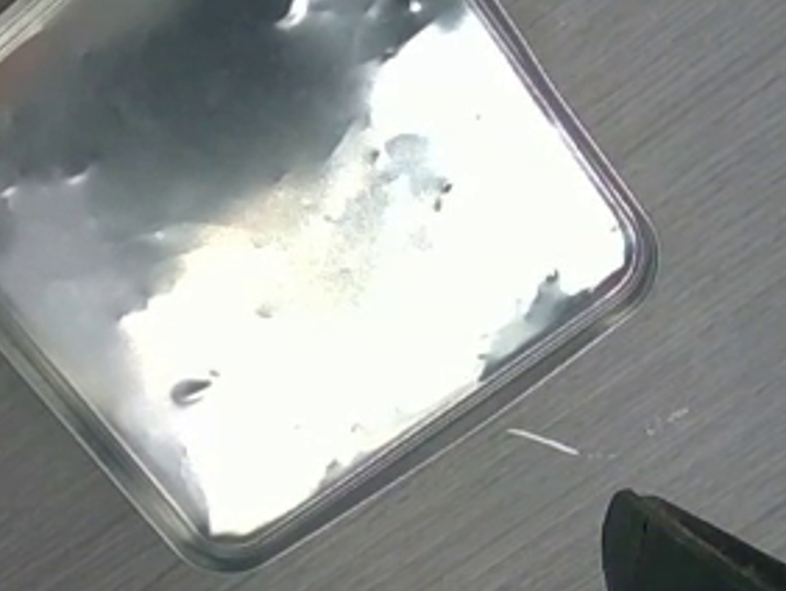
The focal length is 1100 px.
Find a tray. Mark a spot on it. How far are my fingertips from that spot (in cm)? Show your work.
Where the fingertips would meet: pixel (287, 505), depth ≈ 14.9 cm
Tray: pixel (257, 185), depth ≈ 33.9 cm
Forward = object depth − fingertip depth = 33.9 − 14.9 = 19.0 cm
Right of the fingertips ≈ -1.3 cm
Down from the fingertips ≈ -7.6 cm
Distance = √(forward² + right² + down²) = √(19.0² + (-1.3)² + (-7.6)²) = 20.5 cm
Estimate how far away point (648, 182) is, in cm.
33.2
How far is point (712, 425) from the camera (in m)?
0.351
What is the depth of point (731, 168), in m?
0.330
